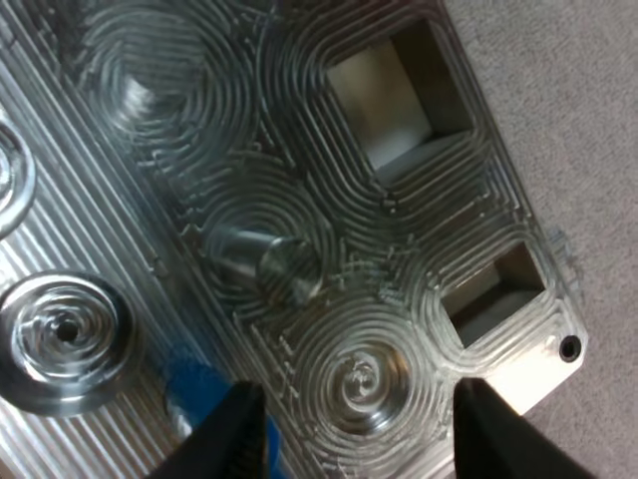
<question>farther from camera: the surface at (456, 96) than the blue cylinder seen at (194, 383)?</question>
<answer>Yep.</answer>
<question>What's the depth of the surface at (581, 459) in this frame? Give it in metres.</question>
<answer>0.314 m.</answer>
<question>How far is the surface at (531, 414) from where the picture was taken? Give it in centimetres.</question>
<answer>Looks like 30.0 cm.</answer>
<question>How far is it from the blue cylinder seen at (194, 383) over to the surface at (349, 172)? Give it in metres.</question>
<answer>It's about 0.080 m.</answer>
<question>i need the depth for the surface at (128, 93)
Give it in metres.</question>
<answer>I'd say 0.167 m.</answer>
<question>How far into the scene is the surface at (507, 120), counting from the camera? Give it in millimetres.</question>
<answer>281 mm or so.</answer>
